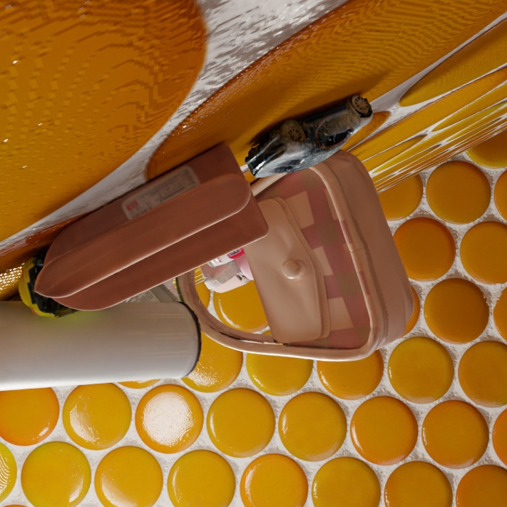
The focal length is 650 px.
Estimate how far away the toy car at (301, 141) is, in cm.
46.1
